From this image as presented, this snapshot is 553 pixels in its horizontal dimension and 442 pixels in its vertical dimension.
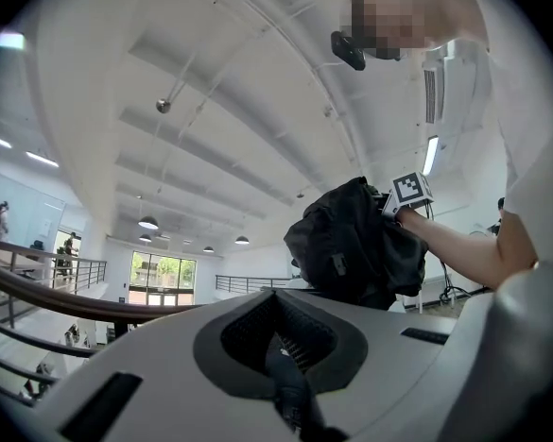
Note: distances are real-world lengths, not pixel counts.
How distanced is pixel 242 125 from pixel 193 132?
1.125 meters

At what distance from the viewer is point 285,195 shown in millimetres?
4802

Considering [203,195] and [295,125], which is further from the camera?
[203,195]

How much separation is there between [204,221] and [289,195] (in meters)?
3.728

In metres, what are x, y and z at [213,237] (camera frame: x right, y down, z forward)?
(-3.321, 0.873, 7.064)

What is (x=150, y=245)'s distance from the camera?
5107mm

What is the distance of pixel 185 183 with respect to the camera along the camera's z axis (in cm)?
376.4

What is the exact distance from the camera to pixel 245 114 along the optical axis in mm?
2035

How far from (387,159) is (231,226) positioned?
226.74 inches

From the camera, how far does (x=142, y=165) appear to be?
2.804 metres

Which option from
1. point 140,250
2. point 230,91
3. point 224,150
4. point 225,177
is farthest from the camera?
point 140,250

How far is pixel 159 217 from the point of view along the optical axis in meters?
4.900

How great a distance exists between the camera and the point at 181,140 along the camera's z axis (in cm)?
234.6

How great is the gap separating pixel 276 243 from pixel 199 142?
422.9cm

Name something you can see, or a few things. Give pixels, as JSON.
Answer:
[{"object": "garment", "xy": [346, 241]}]

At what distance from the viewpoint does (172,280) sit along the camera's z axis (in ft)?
19.358

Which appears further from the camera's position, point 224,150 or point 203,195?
point 203,195

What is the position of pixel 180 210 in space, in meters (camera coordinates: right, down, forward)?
(-3.521, -0.403, 4.597)
